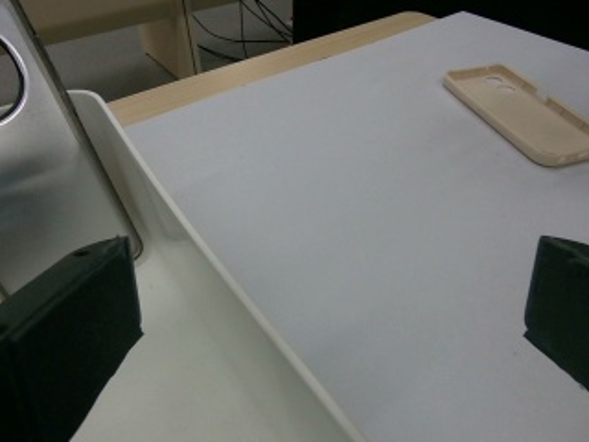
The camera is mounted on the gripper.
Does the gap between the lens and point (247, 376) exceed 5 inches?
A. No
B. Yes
B. Yes
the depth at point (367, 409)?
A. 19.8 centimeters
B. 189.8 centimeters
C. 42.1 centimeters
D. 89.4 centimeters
A. 19.8 centimeters
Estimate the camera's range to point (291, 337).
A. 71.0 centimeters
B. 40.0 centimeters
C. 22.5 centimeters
C. 22.5 centimeters
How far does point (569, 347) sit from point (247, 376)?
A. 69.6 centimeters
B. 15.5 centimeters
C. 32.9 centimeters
B. 15.5 centimeters
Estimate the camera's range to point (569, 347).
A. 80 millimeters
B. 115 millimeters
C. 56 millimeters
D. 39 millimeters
A. 80 millimeters
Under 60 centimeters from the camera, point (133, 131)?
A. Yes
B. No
A. Yes
